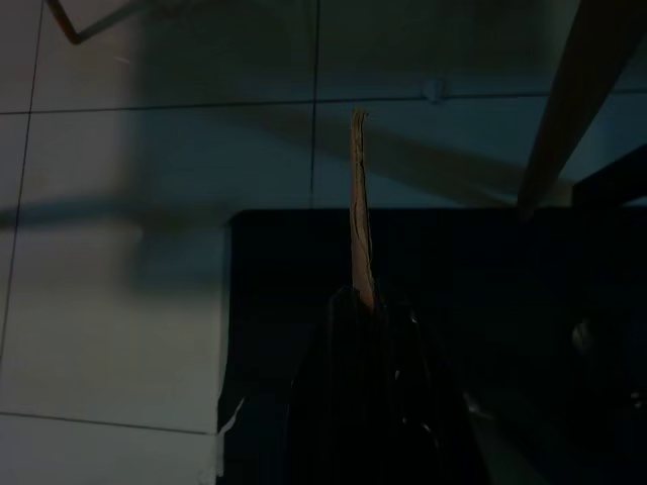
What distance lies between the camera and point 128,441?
742mm

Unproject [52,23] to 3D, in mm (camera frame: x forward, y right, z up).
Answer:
(850, -578, 461)

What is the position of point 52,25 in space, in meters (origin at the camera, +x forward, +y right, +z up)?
(0.851, -0.578, 0.457)

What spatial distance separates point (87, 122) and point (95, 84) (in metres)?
0.08

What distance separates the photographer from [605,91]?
351 millimetres

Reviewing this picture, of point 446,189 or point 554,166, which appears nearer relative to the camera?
point 554,166

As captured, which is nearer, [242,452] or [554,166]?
[554,166]

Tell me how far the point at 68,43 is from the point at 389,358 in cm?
104.6

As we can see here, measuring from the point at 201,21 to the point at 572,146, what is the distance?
2.415 ft

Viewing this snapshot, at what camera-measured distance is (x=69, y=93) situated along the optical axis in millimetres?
842

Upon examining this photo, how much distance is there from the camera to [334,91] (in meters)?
0.76

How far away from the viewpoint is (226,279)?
29.36 inches

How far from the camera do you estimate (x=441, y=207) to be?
69.3 centimetres

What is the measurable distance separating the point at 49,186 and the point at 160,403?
497 millimetres

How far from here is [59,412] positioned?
77.4 cm

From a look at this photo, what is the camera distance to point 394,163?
71.8 centimetres

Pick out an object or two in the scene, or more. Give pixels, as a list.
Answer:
- thin brown cardboard strip (358, 213)
